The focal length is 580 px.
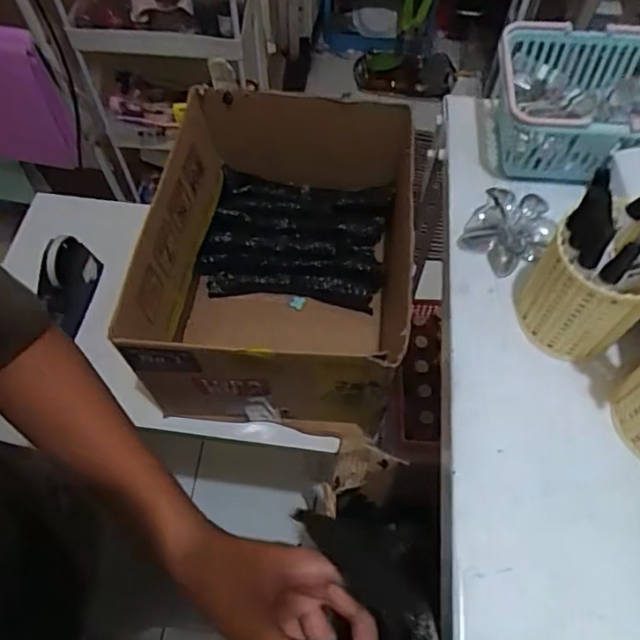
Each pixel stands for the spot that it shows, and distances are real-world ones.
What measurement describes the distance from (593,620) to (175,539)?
28.2cm

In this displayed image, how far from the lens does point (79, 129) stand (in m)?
1.242

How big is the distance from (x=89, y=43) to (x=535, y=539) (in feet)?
3.546

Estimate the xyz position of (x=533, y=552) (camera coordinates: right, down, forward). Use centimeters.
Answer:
(14.6, 15.9, 39.4)

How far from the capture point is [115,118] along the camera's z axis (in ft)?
4.083

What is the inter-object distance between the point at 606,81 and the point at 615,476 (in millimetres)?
379

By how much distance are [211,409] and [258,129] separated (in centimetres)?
41.2

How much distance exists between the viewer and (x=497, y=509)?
1.345 ft

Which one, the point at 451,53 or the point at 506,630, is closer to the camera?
the point at 506,630

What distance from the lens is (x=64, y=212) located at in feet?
3.279

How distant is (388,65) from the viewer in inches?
82.63

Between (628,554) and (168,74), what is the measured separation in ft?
4.055

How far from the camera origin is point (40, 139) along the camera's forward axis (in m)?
1.258

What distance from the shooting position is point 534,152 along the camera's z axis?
51.5 cm

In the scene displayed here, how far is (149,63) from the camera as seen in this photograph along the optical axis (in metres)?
1.259

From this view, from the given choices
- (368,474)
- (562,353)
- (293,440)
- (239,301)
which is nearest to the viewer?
(562,353)

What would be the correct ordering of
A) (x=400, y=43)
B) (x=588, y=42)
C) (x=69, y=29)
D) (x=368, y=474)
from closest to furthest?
1. (x=588, y=42)
2. (x=368, y=474)
3. (x=69, y=29)
4. (x=400, y=43)

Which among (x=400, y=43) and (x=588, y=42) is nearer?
(x=588, y=42)

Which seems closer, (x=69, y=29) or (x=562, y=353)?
(x=562, y=353)

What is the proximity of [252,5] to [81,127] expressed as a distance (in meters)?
0.456

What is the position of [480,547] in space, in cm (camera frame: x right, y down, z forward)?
(11.1, 15.7, 39.7)

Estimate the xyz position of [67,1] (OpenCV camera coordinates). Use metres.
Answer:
(-0.465, -0.587, 1.061)

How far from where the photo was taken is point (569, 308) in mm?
410
